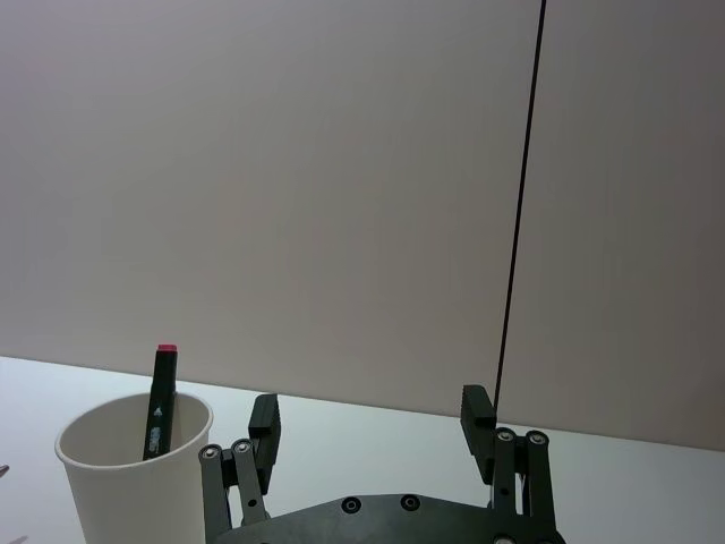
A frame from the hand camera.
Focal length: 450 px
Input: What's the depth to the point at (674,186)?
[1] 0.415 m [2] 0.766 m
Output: [1] 0.415 m
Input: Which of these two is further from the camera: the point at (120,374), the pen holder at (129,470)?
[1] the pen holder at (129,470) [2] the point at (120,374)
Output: [2] the point at (120,374)
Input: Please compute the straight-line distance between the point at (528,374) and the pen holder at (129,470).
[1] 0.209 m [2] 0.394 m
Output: [2] 0.394 m
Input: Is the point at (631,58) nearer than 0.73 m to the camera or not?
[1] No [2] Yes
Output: [2] Yes
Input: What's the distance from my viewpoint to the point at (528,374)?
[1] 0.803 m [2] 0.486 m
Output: [2] 0.486 m
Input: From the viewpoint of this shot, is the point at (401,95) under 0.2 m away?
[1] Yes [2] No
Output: [2] No
